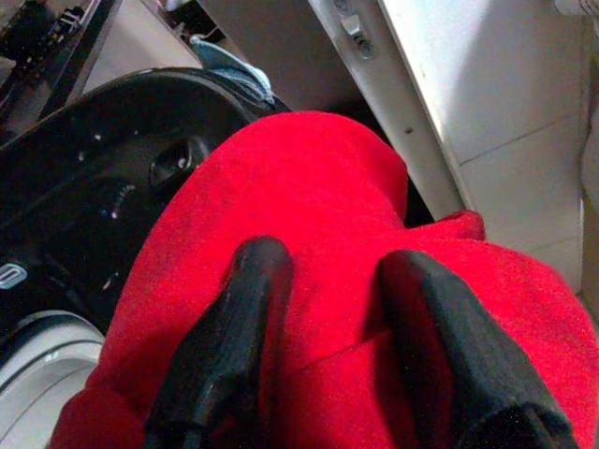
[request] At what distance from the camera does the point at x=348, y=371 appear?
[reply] 3.1 inches.
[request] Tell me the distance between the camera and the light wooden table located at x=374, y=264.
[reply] I can't see the light wooden table here.
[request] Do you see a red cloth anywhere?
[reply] Yep.
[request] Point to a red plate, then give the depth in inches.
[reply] I'd need a view that shows the red plate, and this one doesn't.
